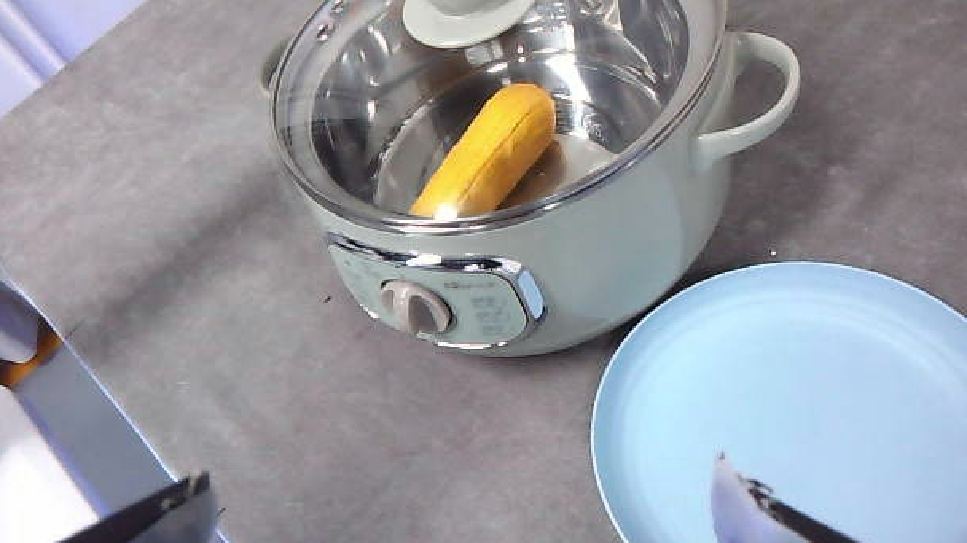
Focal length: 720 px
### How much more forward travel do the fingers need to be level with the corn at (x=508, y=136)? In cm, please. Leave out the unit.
31.0

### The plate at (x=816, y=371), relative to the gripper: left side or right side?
right

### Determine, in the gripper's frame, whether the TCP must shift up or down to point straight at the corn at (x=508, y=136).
up

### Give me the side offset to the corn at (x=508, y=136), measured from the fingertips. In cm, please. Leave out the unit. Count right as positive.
+2.3

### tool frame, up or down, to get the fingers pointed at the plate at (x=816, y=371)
down

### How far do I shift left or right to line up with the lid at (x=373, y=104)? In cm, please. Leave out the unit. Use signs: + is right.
-5.9

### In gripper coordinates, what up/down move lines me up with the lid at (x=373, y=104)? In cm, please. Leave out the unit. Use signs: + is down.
-5.5

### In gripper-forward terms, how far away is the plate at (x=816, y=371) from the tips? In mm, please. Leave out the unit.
233

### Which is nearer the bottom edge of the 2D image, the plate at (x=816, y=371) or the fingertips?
the fingertips

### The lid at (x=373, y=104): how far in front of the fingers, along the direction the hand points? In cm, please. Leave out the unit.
36.1

